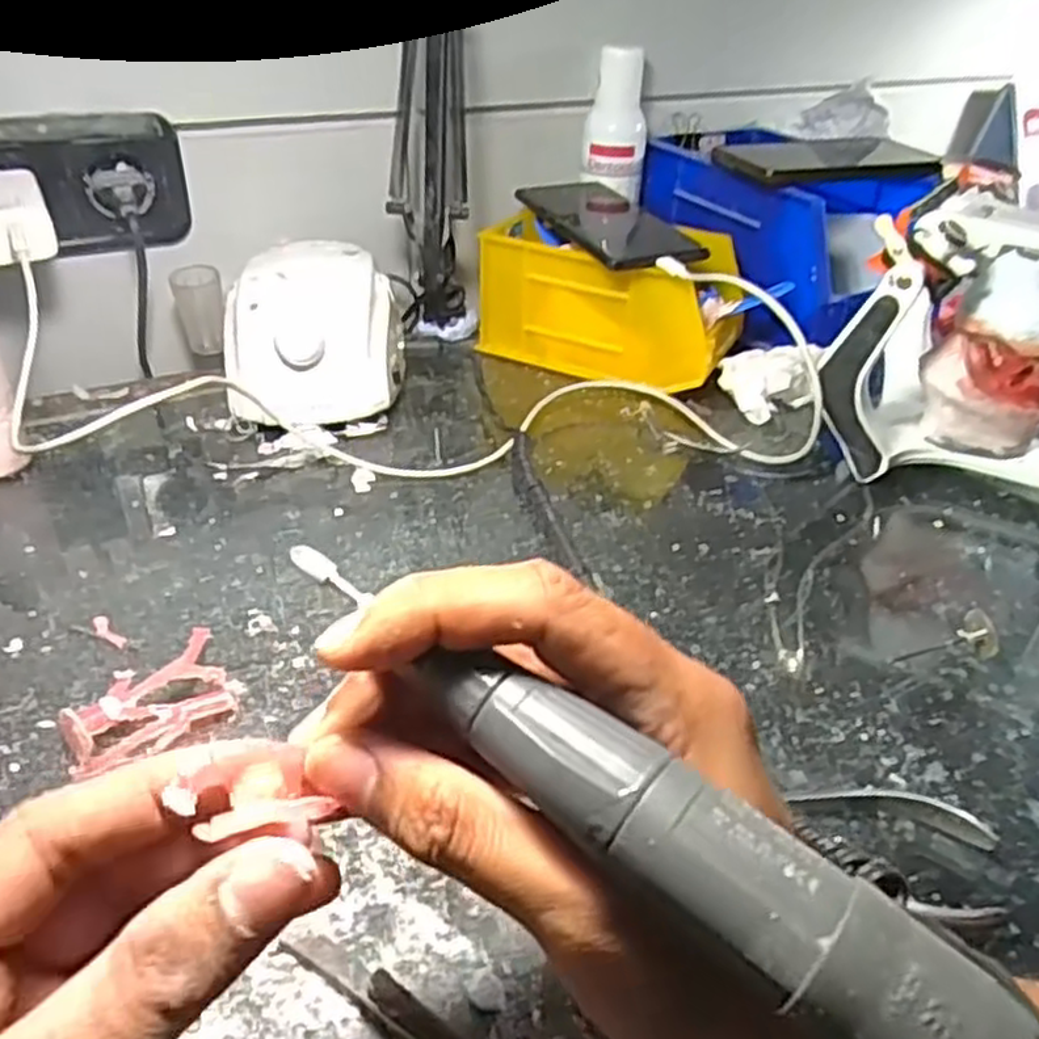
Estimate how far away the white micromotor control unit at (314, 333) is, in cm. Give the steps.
Opposite edges: (313, 240), (313, 426)
Physical size ~ 11.8 cm
Size in pixels = 426 - 240 = 186 px
Focal length ~ 900 px
Depth = focal length * physical size / size in pixels = 900 * 11.8 / 186 = 57.1 cm
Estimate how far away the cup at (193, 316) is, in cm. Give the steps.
Opposite edges: (192, 264), (207, 357)
Physical size ~ 6.1 cm
Size in pixels = sqrt((207 - 192)**2 + (357 - 264)**2) = 94 px
Depth = focal length * physical size / size in pixels = 900 * 6.1 / 94 = 58.4 cm
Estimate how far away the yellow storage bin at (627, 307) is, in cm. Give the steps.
Opposite edges: (478, 287), (743, 317)
Physical size ~ 19.1 cm
Size in pixels = sqrt((743 - 478)**2 + (317 - 287)**2) = 267 px
Depth = focal length * physical size / size in pixels = 900 * 19.1 / 267 = 64.4 cm
